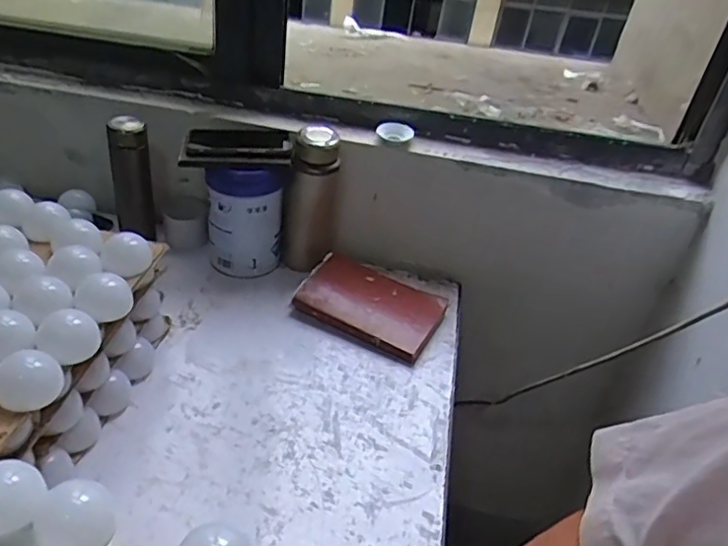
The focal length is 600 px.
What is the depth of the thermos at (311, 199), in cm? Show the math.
Opposite edges: (317, 125), (303, 272)
Actual size parallel to the image plane ≈ 24.3 cm
Size in pixels = √((317 - 303)² + (272 - 125)²) = 148 px
Depth = focal length × actual size / size in pixels = 600 × 24.3 / 148 = 98.5 cm
